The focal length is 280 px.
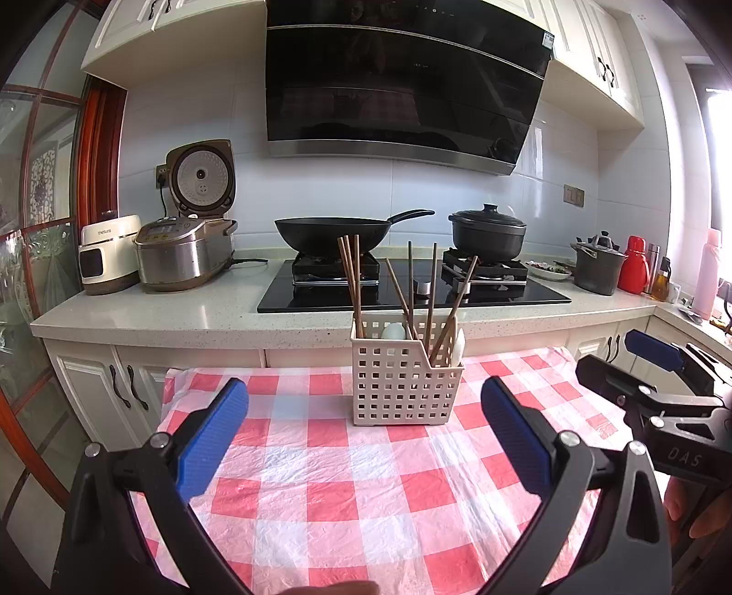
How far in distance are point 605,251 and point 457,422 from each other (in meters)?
0.801

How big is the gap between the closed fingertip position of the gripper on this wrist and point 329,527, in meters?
0.229

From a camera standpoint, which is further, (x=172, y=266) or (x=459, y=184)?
(x=459, y=184)

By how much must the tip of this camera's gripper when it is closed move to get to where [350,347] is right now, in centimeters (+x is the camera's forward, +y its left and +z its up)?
(37.7, 2.6, -4.8)

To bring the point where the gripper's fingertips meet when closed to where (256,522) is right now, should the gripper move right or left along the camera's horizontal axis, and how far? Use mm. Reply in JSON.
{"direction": "left", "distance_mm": 117}

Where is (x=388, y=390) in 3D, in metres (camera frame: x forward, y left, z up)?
(0.357, -0.030, -0.116)

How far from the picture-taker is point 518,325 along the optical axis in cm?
53.6

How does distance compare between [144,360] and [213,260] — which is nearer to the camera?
[144,360]

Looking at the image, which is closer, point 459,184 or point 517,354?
point 517,354

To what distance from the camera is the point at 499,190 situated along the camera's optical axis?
3.418ft

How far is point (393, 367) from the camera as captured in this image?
34.3 cm

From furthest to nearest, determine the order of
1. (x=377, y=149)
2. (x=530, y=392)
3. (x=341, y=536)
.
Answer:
(x=377, y=149) → (x=530, y=392) → (x=341, y=536)

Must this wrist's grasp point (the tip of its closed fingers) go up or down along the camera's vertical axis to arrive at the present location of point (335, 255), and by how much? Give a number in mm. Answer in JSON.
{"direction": "up", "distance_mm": 147}

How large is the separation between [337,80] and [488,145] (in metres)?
0.567

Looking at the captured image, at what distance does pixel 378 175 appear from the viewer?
37.79 inches

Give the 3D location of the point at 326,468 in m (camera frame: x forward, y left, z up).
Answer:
(0.306, 0.047, -0.209)

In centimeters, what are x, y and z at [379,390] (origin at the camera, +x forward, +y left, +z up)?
(35.7, -1.9, -11.6)

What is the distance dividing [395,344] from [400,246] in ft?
2.566

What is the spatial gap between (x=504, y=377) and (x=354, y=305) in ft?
1.111

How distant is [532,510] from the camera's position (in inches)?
8.72

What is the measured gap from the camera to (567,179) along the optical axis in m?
1.055

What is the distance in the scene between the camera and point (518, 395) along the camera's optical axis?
0.436 m

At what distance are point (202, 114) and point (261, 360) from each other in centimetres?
95.6

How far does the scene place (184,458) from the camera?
62 millimetres

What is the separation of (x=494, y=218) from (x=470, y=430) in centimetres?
59.0

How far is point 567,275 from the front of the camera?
2.743ft

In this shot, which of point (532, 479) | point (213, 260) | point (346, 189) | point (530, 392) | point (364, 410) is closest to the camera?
point (532, 479)
